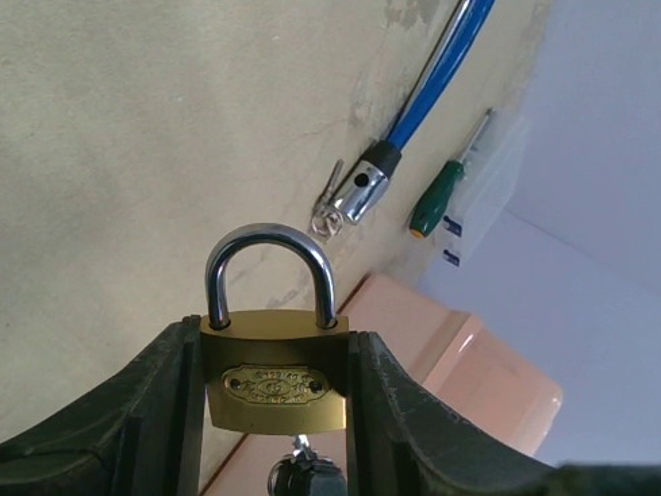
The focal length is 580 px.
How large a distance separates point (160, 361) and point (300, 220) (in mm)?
276

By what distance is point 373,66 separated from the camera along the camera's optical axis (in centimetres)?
34.9

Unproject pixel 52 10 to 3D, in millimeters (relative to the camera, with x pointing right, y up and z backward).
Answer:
(-79, 68, -161)

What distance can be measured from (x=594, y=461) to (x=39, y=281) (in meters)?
0.740

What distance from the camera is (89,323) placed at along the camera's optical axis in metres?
0.255

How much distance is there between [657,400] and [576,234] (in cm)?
25.0

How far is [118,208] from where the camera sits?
230 millimetres

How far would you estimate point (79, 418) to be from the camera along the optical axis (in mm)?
85

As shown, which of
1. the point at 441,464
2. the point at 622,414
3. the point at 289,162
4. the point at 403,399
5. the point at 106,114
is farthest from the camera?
the point at 622,414

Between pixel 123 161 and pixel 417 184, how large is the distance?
380 mm

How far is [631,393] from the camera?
0.787 meters

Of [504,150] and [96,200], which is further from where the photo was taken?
[504,150]

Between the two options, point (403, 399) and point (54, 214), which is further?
point (54, 214)

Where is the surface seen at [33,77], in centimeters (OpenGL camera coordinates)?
(-8.8, 5.0, -16.8)

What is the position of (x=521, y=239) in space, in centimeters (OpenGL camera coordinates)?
(29.5, 1.3, -91.1)

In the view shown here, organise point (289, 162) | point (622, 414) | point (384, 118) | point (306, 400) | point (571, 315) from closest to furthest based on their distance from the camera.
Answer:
1. point (306, 400)
2. point (289, 162)
3. point (384, 118)
4. point (622, 414)
5. point (571, 315)

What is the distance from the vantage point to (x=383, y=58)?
1.156 ft

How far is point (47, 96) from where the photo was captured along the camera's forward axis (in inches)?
6.90

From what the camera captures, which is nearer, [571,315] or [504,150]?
[504,150]

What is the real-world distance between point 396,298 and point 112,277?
353mm

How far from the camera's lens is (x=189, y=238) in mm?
284

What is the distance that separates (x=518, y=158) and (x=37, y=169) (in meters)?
0.594

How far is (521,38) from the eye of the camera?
582 mm
